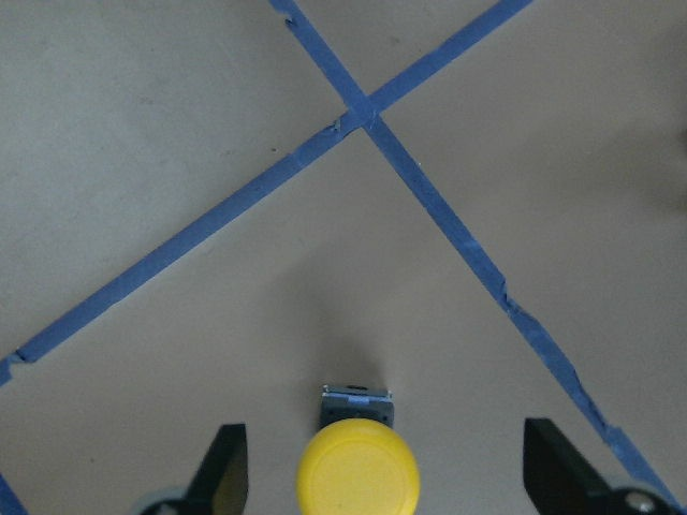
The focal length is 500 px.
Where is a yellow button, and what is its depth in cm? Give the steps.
Position in the image: (359, 467)
Endpoints: (300, 466), (417, 466)
Apparent size = 417 - 300 = 117 px
Actual size ≈ 3.6 cm
Depth = focal length × actual size / apparent size = 500 × 3.6 / 117 = 15.4 cm
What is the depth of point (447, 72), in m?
0.24
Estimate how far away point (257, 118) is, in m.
0.24
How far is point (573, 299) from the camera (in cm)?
23.1
